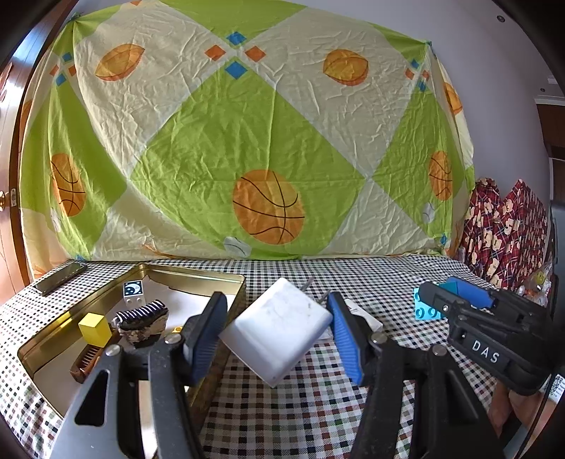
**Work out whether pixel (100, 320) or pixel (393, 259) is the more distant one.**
Of pixel (100, 320) and pixel (393, 259), the camera is farther from pixel (393, 259).

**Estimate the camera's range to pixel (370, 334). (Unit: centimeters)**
Pixel (370, 334) lies at roughly 7.9 cm from the camera.

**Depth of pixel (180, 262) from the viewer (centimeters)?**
Pixel (180, 262) lies at roughly 46.2 cm from the camera.

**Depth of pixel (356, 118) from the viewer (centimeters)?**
In camera coordinates, pixel (356, 118) has a depth of 43.0 cm.

